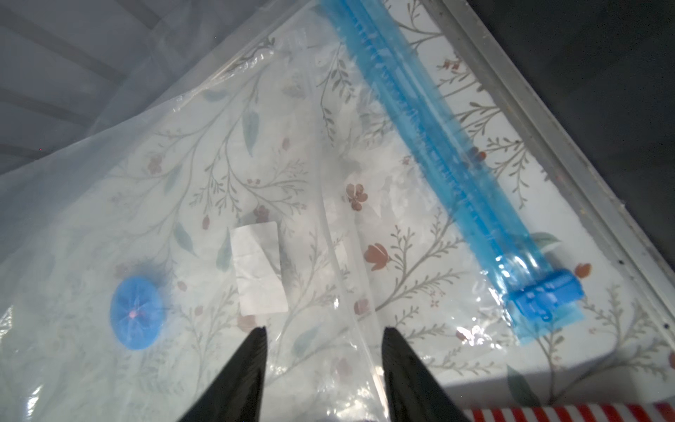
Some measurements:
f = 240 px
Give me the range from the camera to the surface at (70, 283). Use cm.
Approximately 21.7 cm.

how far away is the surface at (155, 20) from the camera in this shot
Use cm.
That's 17.6 cm.

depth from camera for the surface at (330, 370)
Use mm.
155 mm, roughly.

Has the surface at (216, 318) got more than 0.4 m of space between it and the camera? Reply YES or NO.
NO

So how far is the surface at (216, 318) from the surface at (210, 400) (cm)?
13.3 cm

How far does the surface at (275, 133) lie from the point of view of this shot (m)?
Its depth is about 0.175 m.

